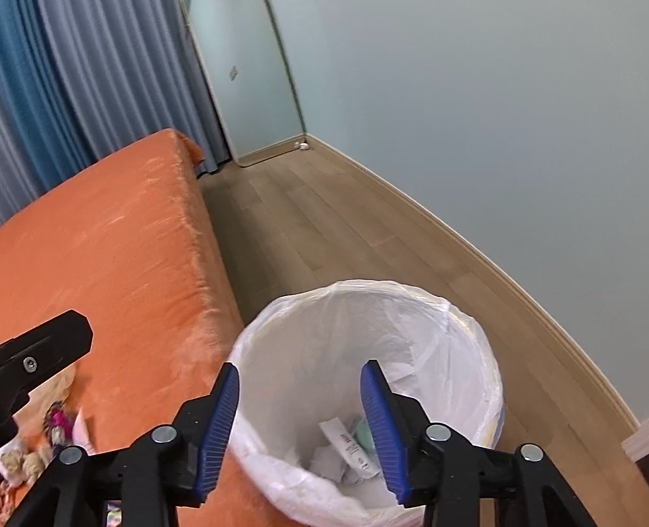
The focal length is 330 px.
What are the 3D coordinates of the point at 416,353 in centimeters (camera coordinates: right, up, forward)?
(11.2, -10.6, 37.4)

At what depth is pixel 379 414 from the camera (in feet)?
0.313

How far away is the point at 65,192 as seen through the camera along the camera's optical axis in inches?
39.96

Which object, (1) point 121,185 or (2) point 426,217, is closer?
(1) point 121,185

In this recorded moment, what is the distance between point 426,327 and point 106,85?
2.030m

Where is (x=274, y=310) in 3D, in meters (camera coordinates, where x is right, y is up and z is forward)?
(-0.053, -0.050, 0.342)

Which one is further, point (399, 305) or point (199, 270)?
point (199, 270)

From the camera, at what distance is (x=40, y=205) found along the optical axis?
3.308ft

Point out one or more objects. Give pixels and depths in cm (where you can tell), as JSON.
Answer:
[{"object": "orange bed", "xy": [97, 253], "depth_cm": 57.8}, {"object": "mirror", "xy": [239, 63]}, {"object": "white bag", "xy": [466, 327], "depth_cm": 30.3}, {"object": "white packet", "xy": [347, 446], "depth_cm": 41.0}]

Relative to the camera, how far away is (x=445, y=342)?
1.094 feet

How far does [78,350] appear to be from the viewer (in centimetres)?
9.6

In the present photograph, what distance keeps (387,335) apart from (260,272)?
0.868m

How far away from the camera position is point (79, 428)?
10.58 inches

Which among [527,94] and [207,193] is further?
[207,193]

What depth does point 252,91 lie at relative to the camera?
1814mm

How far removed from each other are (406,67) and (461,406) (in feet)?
3.431

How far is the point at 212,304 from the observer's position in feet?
1.538

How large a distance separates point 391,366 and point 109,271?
1.697 feet
